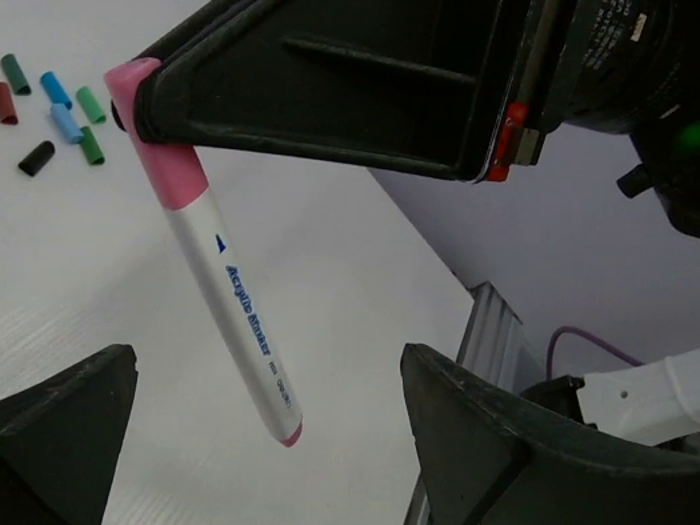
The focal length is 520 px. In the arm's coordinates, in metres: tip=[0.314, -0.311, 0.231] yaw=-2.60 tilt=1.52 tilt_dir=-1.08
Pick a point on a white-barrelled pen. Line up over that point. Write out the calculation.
White-barrelled pen: pixel (238, 301)
Spot straight below the gripper: (259, 357)
Gap right in the image: about -0.014 m
Gap up in the image: about 0.010 m
Image right, in the arm's axes = (cos(yaw), sin(yaw)) = (cos(-2.60), sin(-2.60)) = (-0.857, -0.516)
Image up, in the arm's axes = (-sin(yaw), cos(yaw)) = (0.516, -0.857)
Move = gap right * image right + gap up * image up = -0.014 * (-0.857, -0.516) + 0.010 * (0.516, -0.857) = (0.017, -0.001) m
Target = tip + move = (0.314, -0.311) + (0.017, -0.001) = (0.331, -0.312) m
Distance to move = sqrt(0.017^2 + (-0.001)^2) = 0.017 m
Lined up to begin with (within 0.02 m)? 0.017 < 0.02, so yes
